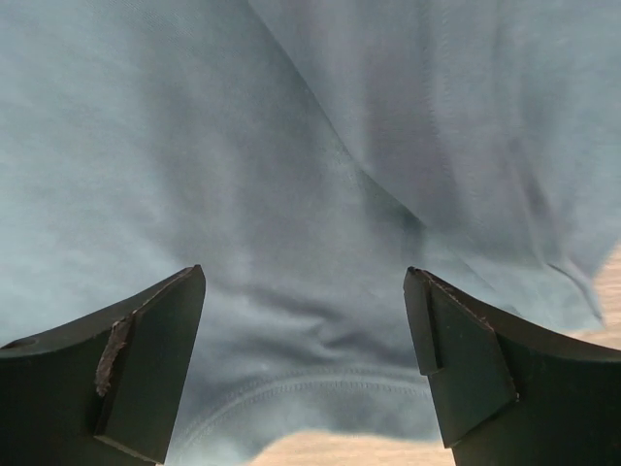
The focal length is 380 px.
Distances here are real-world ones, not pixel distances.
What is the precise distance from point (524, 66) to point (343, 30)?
2.42 inches

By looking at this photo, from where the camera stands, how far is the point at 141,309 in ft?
0.319

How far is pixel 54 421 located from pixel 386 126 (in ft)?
0.407

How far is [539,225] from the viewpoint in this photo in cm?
14.8

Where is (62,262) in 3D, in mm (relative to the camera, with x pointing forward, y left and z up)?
(176, 116, -14)

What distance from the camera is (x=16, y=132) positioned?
15.1cm

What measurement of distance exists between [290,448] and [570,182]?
196 millimetres

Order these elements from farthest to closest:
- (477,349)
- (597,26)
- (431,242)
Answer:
(431,242)
(597,26)
(477,349)

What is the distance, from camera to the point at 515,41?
12.2 centimetres

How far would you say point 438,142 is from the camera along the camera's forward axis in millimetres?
138

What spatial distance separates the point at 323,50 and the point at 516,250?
10.8cm

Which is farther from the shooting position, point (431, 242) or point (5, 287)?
point (5, 287)

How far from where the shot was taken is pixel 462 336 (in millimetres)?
99

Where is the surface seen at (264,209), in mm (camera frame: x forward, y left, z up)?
(155, 19, 10)

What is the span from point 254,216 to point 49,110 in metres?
0.089

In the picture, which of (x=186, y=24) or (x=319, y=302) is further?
(x=319, y=302)

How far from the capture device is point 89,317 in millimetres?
92

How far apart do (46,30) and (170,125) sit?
5.2 centimetres

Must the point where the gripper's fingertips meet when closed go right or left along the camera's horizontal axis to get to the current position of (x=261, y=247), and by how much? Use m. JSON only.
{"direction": "left", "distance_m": 0.019}

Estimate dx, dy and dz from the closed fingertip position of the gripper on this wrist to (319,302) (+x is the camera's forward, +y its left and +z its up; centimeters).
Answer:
(2.3, -0.6, -1.4)

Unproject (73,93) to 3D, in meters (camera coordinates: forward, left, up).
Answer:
(0.142, 0.090, 0.052)

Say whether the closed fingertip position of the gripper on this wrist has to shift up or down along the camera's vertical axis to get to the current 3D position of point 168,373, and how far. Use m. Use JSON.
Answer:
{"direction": "down", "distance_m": 0.024}

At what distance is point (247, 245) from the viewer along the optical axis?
16.3cm

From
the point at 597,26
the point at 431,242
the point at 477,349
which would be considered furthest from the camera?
the point at 431,242

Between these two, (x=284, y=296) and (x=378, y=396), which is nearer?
(x=284, y=296)

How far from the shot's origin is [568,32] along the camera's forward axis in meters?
0.120

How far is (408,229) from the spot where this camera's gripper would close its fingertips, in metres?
0.046
